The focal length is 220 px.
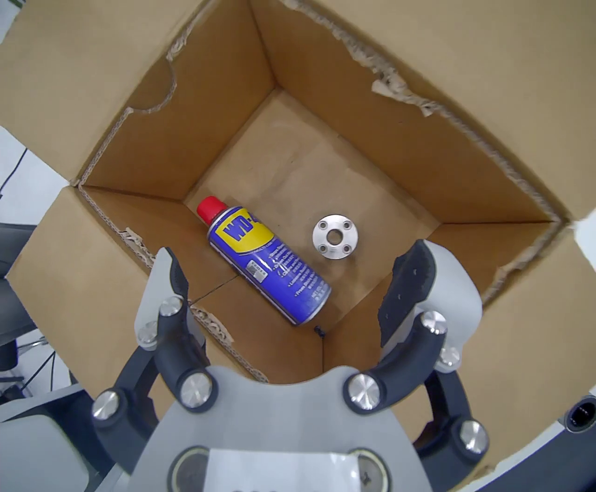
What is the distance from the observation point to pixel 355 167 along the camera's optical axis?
297 mm

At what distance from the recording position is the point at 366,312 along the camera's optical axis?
265 millimetres

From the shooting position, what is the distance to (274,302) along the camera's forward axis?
0.264 meters

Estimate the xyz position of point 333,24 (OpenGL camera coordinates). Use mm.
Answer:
(29, 150, -146)

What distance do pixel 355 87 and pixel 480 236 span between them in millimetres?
171

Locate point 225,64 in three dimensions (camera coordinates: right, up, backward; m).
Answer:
(-0.069, 0.181, -0.223)

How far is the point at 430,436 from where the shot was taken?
6.2 centimetres

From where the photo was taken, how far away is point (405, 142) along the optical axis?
0.643 feet

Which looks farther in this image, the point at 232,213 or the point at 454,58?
the point at 232,213

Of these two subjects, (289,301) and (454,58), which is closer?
(454,58)

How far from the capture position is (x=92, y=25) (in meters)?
0.159

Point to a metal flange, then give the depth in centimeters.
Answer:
(334, 236), 29.2 centimeters

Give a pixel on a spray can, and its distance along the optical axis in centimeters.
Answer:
(267, 260), 25.6 centimeters

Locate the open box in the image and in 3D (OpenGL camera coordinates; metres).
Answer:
[154,153], at (-0.151, 0.093, -0.237)

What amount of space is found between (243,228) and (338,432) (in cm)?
22.9

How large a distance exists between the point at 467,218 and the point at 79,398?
914 millimetres

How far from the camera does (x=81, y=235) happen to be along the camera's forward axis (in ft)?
0.596

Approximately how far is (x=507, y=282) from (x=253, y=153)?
0.309 metres

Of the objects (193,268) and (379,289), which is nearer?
(193,268)

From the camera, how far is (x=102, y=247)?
18.0 cm
